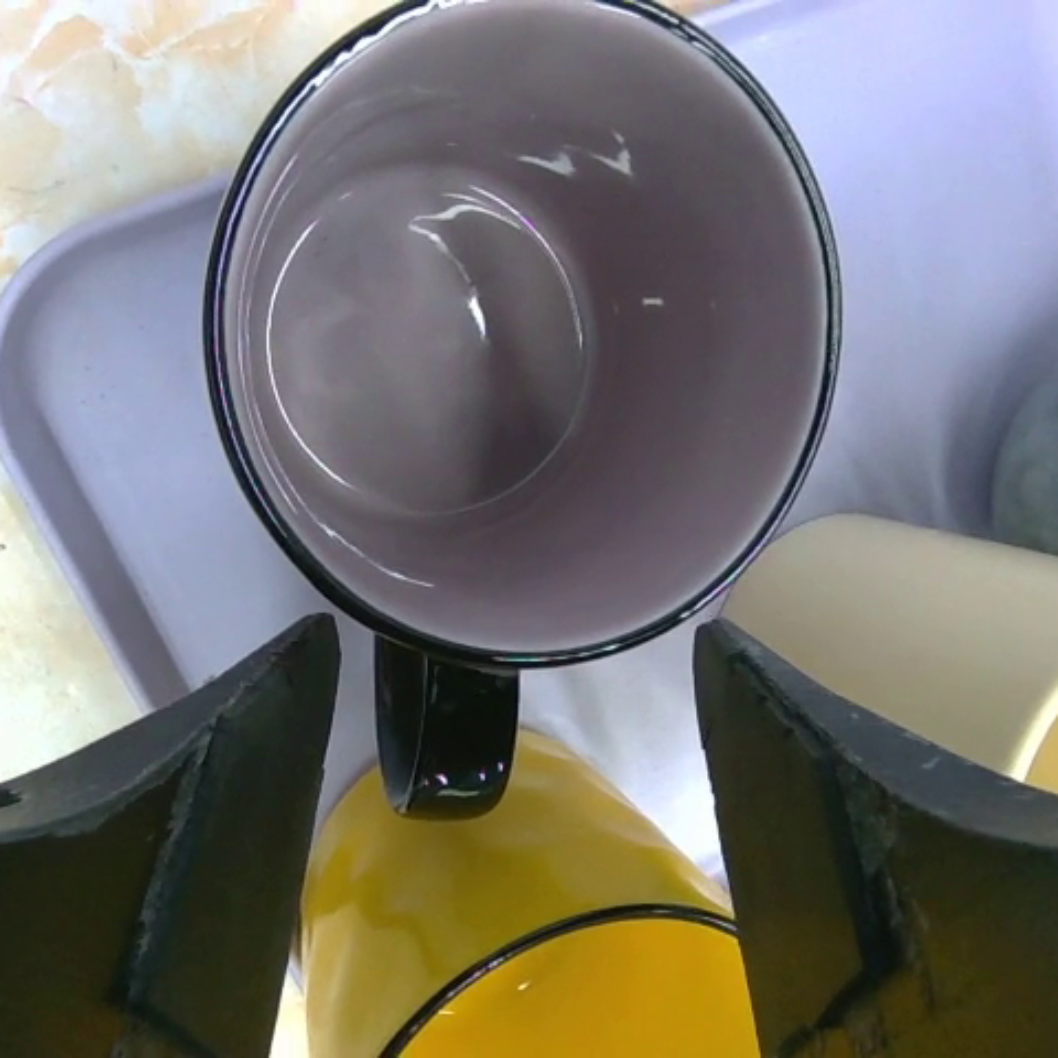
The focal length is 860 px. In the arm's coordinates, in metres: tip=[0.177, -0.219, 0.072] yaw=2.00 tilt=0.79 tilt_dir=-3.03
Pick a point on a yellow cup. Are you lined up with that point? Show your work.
Yellow cup: at (541, 926)
Going straight down, the gripper lands at: (447, 580)
Offset right in the picture ≈ -0.004 m
Offset up in the picture ≈ -0.037 m
Picture right, in the arm's axes = (cos(yaw), sin(yaw)) = (cos(2.00), sin(2.00)) = (-0.416, 0.909)
Picture up, in the arm's axes = (-sin(yaw), cos(yaw)) = (-0.909, -0.416)
Move = offset right × picture right + offset up × picture up = -0.004 × (-0.416, 0.909) + (-0.037) × (-0.909, -0.416) = (0.035, 0.012) m
Goal = tip + move = (0.177, -0.219) + (0.035, 0.012) = (0.212, -0.207) m
Length of the move = √(0.035² + 0.012²) = 0.037 m
Lined up (within 0.02 m)? 0.037 ≥ 0.02, so no
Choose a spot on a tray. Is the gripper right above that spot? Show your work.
Tray: at (997, 144)
Going straight down, the gripper lands at: (447, 580)
Offset right in the picture ≈ 0.151 m
Offset up in the picture ≈ 0.110 m
Picture right, in the arm's axes = (cos(yaw), sin(yaw)) = (cos(2.00), sin(2.00)) = (-0.416, 0.909)
Picture up, in the arm's axes = (-sin(yaw), cos(yaw)) = (-0.909, -0.416)
Move = offset right × picture right + offset up × picture up = 0.151 × (-0.416, 0.909) + 0.110 × (-0.909, -0.416) = (-0.163, 0.091) m
Goal = tip + move = (0.177, -0.219) + (-0.163, 0.091) = (0.014, -0.128) m
Length of the move = √((-0.163)² + 0.091²) = 0.187 m
Lined up (within 0.02 m)? 0.187 ≥ 0.02, so no
